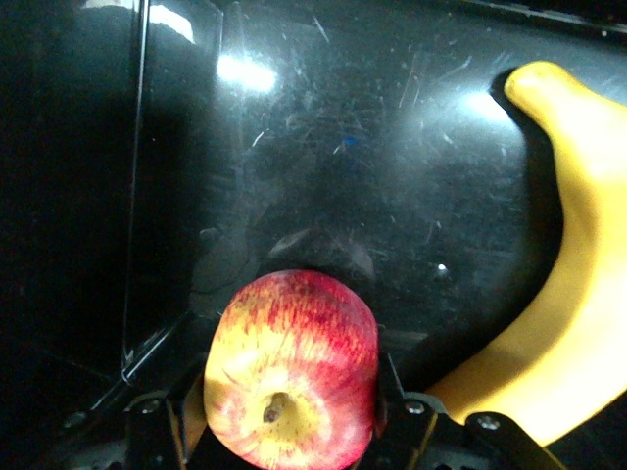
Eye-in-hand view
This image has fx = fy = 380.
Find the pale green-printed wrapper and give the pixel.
No pale green-printed wrapper in view, so I can't say.
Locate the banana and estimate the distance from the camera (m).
558,295, 0.145 meters
